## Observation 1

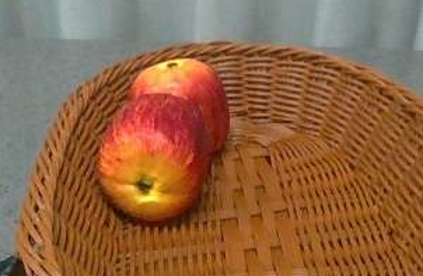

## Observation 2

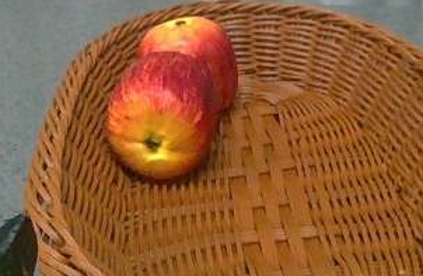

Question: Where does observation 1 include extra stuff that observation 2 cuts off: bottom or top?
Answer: top

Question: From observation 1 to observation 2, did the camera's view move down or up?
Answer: down

